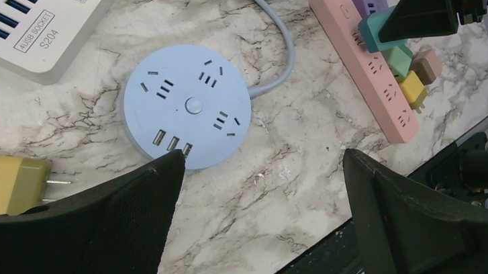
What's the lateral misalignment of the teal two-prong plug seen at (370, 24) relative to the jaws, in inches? 4.5in to the right
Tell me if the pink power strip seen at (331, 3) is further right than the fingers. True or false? true
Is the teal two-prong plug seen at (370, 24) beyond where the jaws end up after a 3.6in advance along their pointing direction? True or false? true
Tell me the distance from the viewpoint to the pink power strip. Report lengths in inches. 13.7in
